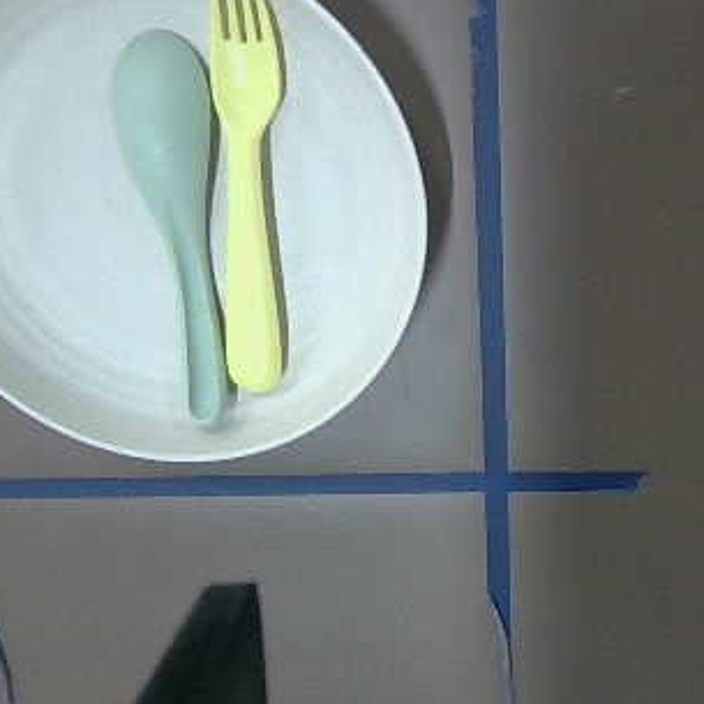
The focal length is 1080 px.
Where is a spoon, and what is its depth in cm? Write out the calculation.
Position in the image: (160, 91)
Endpoints: (147, 33), (223, 411)
Size in pixels = sqrt((223 - 147)^2 + (411 - 33)^2) = 386 px
True size ≈ 14.4 cm
Distance = focal length * true size / size in pixels = 1080 * 14.4 / 386 = 40.3 cm
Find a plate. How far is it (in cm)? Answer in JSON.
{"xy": [33, 255], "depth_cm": 41.9}
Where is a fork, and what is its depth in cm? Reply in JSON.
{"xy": [243, 24], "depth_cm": 37.9}
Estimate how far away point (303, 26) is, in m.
0.38
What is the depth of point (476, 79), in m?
0.40
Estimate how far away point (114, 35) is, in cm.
38.8
